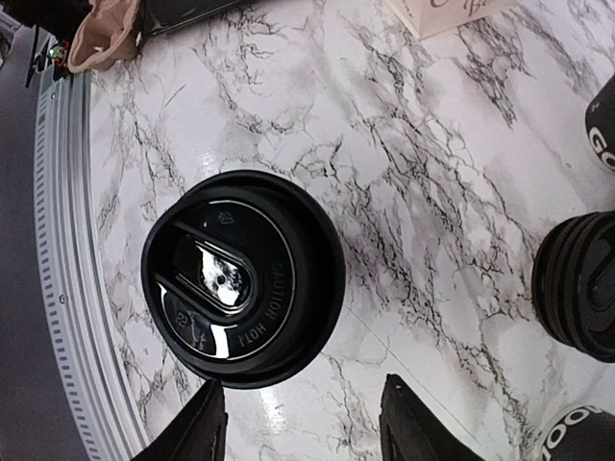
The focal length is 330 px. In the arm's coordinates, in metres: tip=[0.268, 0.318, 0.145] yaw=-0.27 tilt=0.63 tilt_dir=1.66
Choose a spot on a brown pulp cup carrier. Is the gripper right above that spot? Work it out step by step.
Brown pulp cup carrier: at (106, 37)
Spot straight below the gripper: (349, 325)
Error right in the picture ≈ -0.277 m
Error up in the picture ≈ 0.319 m
Picture right, in the arm's axes = (cos(yaw), sin(yaw)) = (cos(-0.27), sin(-0.27)) = (0.964, -0.267)
Picture up, in the arm's axes = (-sin(yaw), cos(yaw)) = (0.267, 0.964)
Move = error right × picture right + error up × picture up = -0.277 × (0.964, -0.267) + 0.319 × (0.267, 0.964) = (-0.182, 0.381) m
Goal = tip + move = (0.268, 0.318) + (-0.182, 0.381) = (0.086, 0.699) m
Length of the move = √((-0.182)² + 0.381²) = 0.422 m
Lined up (within 0.02 m)? 0.422 ≥ 0.02, so no
